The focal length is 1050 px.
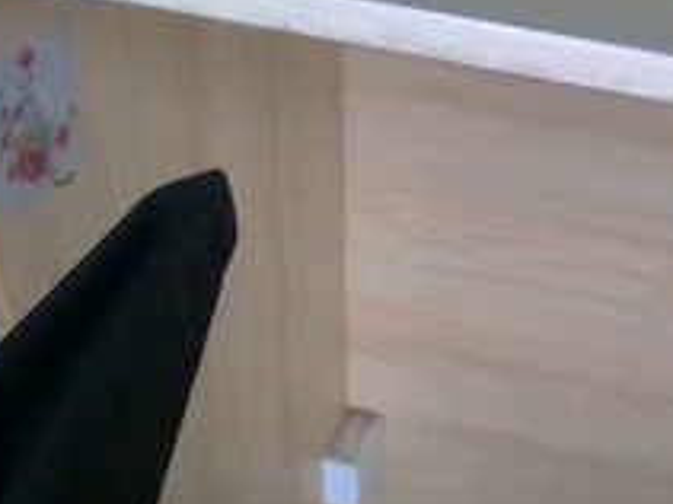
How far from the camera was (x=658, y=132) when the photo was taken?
812 mm

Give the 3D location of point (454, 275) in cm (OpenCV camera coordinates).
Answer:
(11.3, 2.4, 97.8)

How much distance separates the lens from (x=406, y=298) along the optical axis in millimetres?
1016

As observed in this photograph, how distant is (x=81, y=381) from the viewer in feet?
0.330

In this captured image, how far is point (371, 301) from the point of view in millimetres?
1035

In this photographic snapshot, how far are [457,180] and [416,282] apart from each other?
0.436 ft

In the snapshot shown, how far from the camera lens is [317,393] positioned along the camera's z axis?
1027mm

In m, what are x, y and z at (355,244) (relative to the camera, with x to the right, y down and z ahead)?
(0.022, -0.007, 0.998)

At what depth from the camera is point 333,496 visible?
1134 millimetres

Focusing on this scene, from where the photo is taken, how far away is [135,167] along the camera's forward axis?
639 mm

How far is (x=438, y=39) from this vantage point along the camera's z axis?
38.1 cm

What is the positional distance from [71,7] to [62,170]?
0.087m

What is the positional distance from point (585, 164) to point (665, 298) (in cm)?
15.7

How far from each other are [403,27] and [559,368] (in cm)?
68.2

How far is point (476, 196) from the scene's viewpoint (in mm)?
913

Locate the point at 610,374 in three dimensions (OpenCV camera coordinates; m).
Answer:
(0.269, 0.122, 0.987)

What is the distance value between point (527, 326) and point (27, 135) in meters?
0.561
